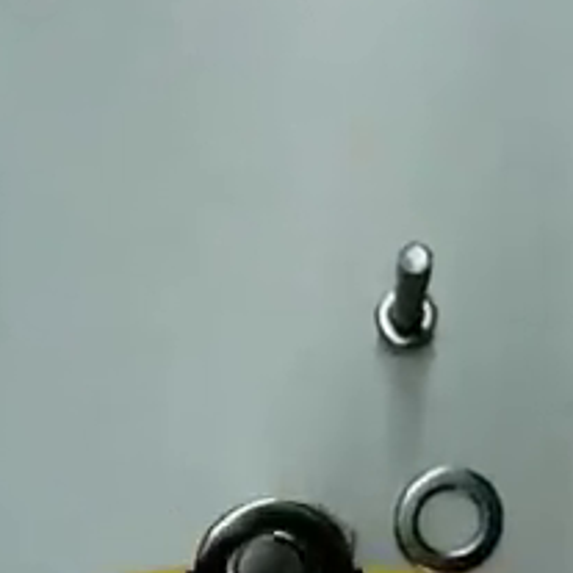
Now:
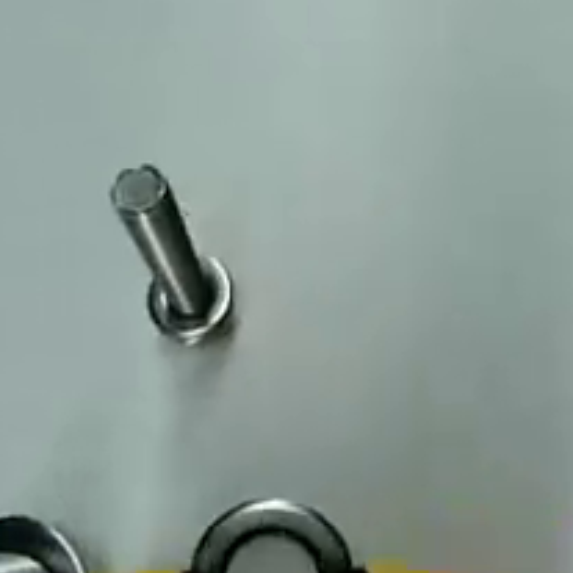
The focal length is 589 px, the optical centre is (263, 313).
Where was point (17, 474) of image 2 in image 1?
[281, 461]
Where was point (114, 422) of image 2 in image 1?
[354, 412]
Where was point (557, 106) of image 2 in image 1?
out of view
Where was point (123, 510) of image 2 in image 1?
[368, 475]
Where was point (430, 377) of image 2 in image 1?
[565, 357]
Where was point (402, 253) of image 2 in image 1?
[536, 271]
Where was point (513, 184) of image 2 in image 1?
out of view
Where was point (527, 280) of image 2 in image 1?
out of view
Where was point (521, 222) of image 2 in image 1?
out of view
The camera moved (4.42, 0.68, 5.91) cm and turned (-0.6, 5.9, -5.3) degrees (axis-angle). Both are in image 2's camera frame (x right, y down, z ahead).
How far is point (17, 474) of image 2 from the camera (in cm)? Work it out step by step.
Match in image 1: (281, 461)
Lens distortion: too large to triangulate
Estimated depth ≈ 13.8 cm
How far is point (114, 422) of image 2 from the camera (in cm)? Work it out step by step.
Match in image 1: (354, 412)
Lens distortion: small
With the camera's turn undone = (354, 412) rotated by (0.6, -5.9, 5.3) degrees = (284, 410)
Parallax in x = 284 - 114 = 170 px
Pixels from centre = 284 - 263 = 21 px
Depth = (focal length × move right - pixels from centre × move ahead) / parallax = (589 × 4.42 - 21 × 5.91) / 170 = (2603.38 - 124.11) / 170 = 2479.27 / 170 = 14.6 cm
